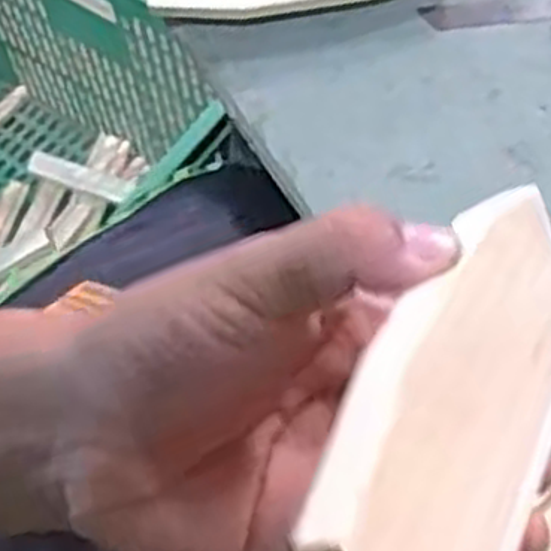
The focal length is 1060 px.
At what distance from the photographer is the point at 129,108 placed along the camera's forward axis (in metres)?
1.03

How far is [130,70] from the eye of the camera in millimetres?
950

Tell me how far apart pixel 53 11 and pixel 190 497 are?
748mm

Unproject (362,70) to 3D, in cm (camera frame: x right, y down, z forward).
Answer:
(4.8, -11.4, 58.8)

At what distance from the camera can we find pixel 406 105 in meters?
0.58

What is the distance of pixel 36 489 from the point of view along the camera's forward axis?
11.99 inches

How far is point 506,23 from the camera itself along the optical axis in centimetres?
59.9

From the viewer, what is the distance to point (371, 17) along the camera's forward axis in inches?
23.51

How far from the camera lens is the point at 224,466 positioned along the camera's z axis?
12.15 inches

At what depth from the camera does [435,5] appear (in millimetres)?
601

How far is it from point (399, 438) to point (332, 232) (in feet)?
0.21

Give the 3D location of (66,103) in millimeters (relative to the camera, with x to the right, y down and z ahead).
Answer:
(-220, -181, 1103)

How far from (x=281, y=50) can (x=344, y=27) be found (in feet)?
0.12

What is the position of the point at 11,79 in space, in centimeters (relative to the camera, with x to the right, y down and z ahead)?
(-28.8, -21.3, 114.0)

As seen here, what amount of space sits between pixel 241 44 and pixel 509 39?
0.497ft

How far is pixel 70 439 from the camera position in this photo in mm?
295
